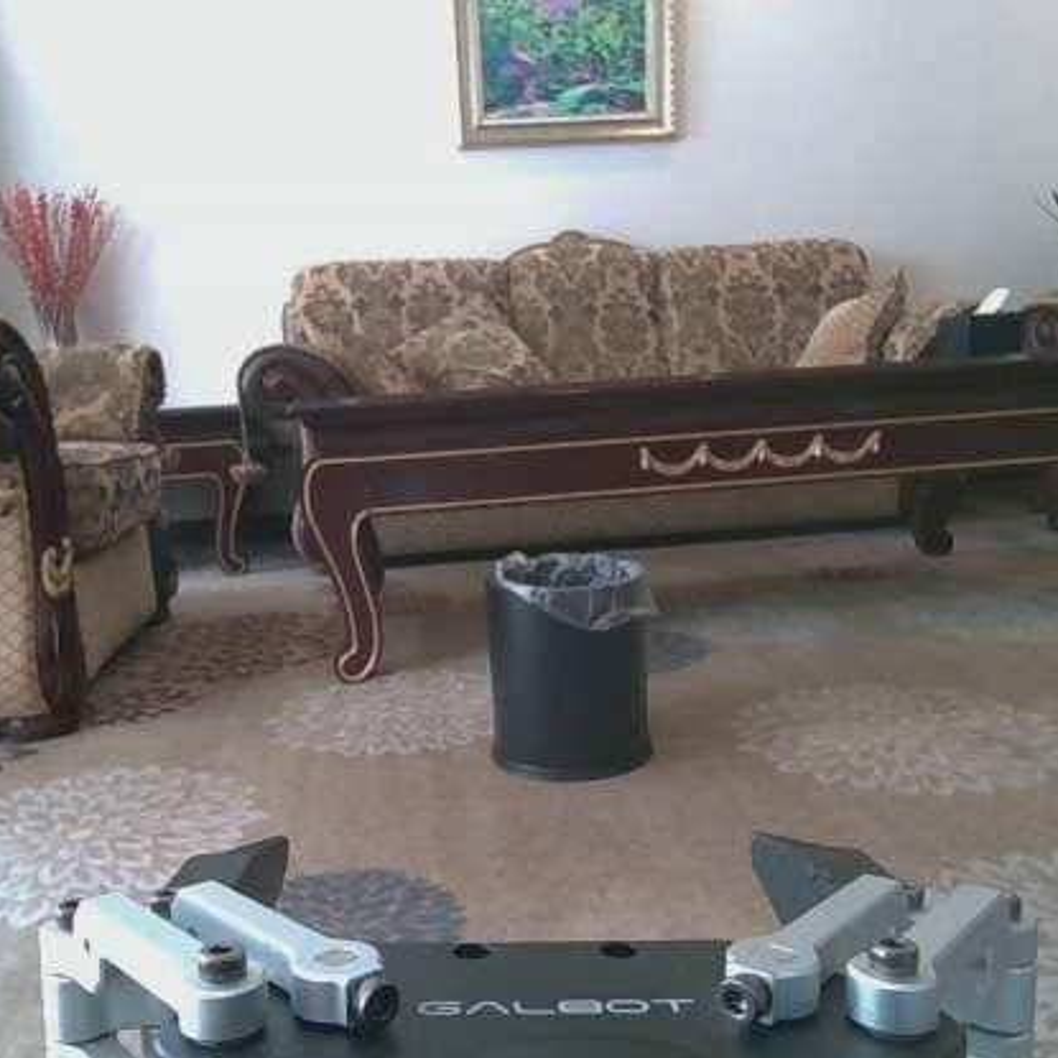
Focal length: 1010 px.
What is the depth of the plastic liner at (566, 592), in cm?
129.9
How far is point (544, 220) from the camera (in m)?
3.699
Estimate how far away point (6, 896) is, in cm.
111.5
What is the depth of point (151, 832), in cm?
126.2
